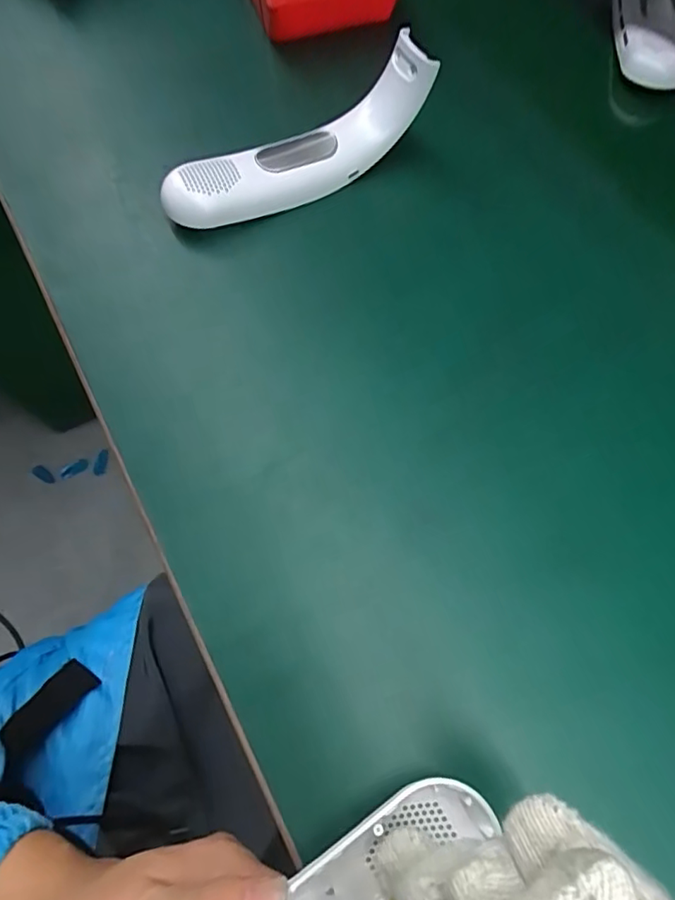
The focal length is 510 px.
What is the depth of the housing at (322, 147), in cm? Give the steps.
Opposite edges: (176, 224), (440, 62)
Actual span ≈ 21.3 cm
Span in pixels = √((440 − 176)² + (224 − 62)²) = 310 px
Distance from the camera = focal length × actual span ÷ span in pixels = 510 × 21.3 ÷ 310 = 35.0 cm
